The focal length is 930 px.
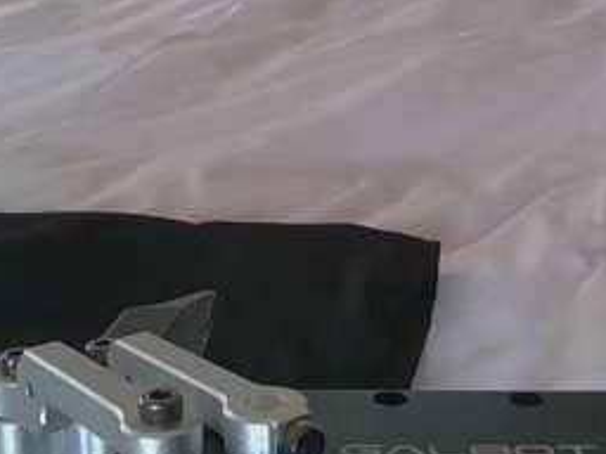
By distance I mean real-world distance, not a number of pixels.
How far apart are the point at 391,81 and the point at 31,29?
42.7 centimetres

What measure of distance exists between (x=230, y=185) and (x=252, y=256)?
0.115 meters

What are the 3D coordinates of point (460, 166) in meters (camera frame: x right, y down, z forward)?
(0.101, -0.039, 0.587)

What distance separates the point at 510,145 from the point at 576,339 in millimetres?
221

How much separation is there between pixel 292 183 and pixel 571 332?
0.708 ft

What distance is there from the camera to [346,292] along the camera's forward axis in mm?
436

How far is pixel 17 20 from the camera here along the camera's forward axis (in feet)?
3.217

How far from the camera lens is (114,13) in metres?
0.992

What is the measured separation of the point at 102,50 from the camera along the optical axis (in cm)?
84.7

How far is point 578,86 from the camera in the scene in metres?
0.683

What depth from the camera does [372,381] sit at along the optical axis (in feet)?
1.293

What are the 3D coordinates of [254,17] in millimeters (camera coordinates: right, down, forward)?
(-48, -211, 923)

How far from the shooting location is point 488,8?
0.895 meters

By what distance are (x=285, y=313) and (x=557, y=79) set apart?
37.4 centimetres

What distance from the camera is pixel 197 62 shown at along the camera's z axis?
31.40 inches

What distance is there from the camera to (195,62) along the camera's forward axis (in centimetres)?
79.8

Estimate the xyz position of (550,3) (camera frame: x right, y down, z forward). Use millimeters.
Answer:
(247, -223, 890)
